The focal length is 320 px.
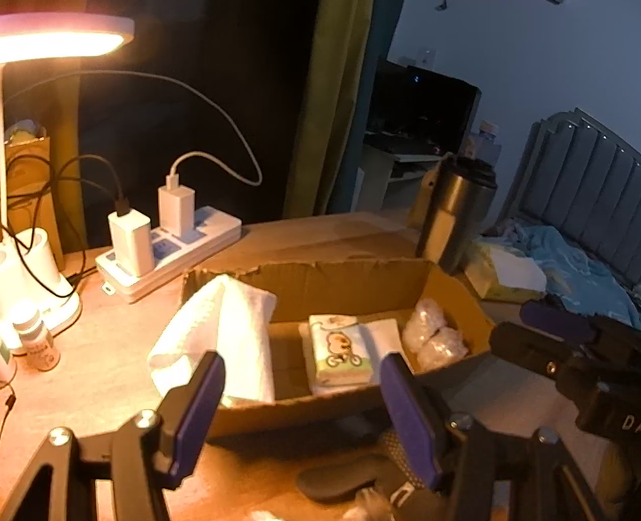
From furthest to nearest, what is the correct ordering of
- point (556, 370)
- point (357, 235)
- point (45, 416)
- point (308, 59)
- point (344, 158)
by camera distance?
point (344, 158)
point (308, 59)
point (357, 235)
point (45, 416)
point (556, 370)

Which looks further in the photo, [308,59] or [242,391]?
[308,59]

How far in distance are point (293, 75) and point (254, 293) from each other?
841mm

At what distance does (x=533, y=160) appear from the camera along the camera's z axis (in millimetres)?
1592

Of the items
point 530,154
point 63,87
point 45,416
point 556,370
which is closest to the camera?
point 556,370

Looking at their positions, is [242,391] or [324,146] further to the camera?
[324,146]

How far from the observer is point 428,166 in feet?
4.950

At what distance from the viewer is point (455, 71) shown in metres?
1.583

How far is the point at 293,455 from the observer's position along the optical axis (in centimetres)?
19.7

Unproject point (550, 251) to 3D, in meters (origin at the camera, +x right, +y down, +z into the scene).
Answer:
(1.201, -0.070, 1.319)

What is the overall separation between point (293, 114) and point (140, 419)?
0.980m

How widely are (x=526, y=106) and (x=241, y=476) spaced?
87.14 inches

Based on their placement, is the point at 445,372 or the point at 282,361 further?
the point at 282,361

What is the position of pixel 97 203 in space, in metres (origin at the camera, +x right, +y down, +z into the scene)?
(-0.384, -0.105, 0.438)

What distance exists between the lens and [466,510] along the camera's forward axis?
0.043m

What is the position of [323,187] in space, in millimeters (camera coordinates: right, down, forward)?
(10, -244, 1030)

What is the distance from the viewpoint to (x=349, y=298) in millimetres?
315

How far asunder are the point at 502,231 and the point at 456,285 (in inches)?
65.07

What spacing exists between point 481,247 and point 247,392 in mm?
399

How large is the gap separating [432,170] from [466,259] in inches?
5.91

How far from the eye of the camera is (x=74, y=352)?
0.210 meters

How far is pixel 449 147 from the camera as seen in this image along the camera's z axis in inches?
62.63

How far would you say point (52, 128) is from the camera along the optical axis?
10.27 inches
